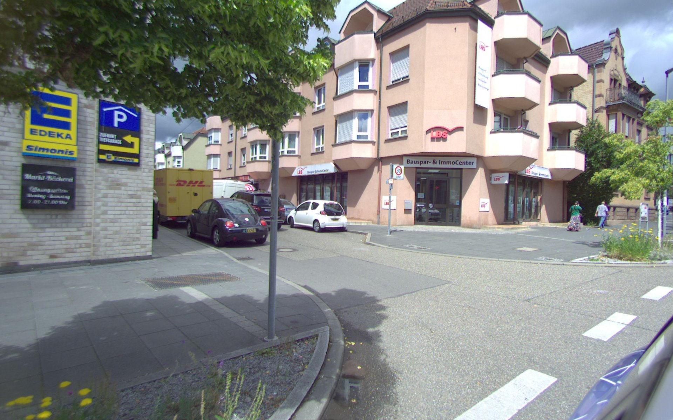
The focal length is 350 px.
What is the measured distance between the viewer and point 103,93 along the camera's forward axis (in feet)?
7.78

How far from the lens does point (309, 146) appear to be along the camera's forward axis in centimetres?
2456

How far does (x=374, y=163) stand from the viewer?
64.1 ft

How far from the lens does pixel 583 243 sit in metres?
12.7

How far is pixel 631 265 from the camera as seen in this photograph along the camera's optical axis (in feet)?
29.6

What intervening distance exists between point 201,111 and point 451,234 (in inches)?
536

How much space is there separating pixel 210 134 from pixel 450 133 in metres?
30.2

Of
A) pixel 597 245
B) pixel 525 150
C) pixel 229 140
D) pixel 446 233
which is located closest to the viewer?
pixel 597 245

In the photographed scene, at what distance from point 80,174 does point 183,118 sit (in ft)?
19.6

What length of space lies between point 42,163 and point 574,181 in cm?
2746

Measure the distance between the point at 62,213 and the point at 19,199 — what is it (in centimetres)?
68

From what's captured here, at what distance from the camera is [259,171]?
29250mm

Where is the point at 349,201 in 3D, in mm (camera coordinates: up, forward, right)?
(270, 21166, 1104)

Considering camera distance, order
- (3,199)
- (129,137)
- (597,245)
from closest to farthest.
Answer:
(3,199) → (129,137) → (597,245)

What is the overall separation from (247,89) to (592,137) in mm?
27349

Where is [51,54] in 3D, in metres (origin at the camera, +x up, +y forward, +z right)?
(0.71, 1.70, -1.37)

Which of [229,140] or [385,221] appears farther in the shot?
[229,140]

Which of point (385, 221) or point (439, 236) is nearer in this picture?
point (439, 236)

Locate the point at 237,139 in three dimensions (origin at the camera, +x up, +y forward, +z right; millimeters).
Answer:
(6455, 35003, -9498)

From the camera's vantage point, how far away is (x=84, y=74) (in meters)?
2.11

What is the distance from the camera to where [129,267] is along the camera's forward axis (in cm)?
699

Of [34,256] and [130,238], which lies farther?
[130,238]

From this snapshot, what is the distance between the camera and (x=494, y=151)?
17135 mm
